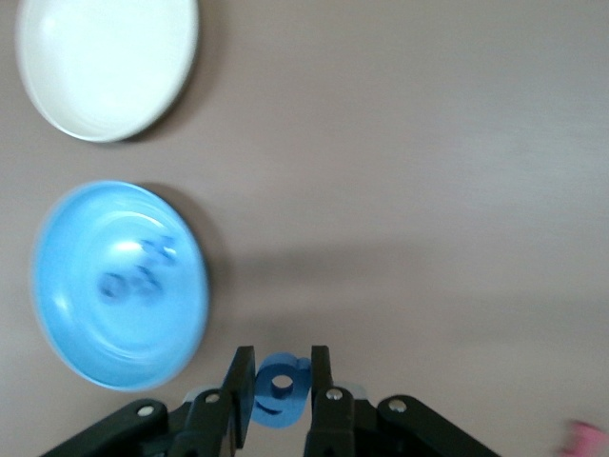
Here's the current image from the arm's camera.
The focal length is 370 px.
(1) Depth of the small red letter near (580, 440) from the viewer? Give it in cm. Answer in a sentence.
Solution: The small red letter near (580, 440) sits about 26.7 cm away.
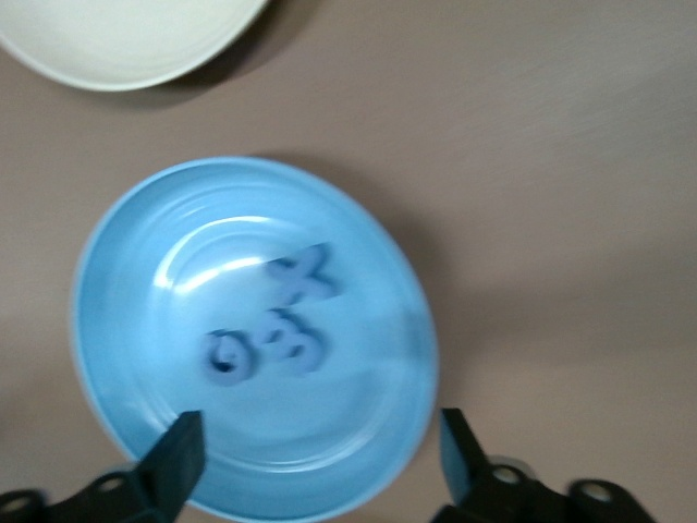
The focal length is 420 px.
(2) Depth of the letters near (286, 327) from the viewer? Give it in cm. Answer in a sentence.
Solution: The letters near (286, 327) sits about 21.7 cm away.
